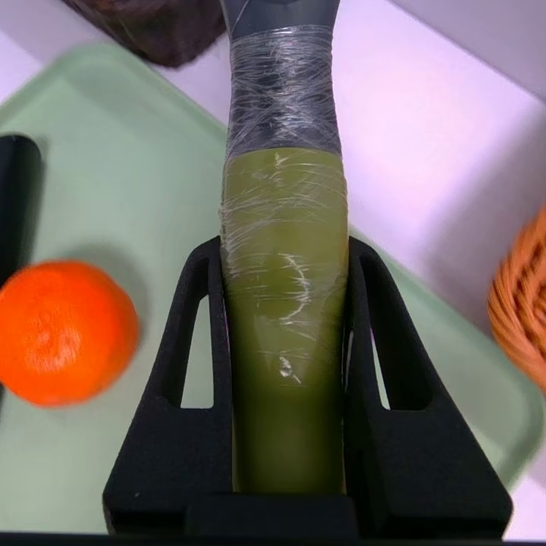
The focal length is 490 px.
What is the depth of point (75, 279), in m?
0.233
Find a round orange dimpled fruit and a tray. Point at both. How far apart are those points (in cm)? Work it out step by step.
Round orange dimpled fruit: at (60, 331), depth ~ 22.0 cm
Tray: at (130, 141), depth ~ 33.1 cm
Difference across the image ~ 11.6 cm
Depth difference = 33.1 - 22.0 = 11.1 cm
Distance = sqrt(difference across the image**2 + depth difference**2) = sqrt(11.6**2 + 11.1**2) = 16.1 cm
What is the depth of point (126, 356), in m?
0.247
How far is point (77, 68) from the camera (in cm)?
34.9
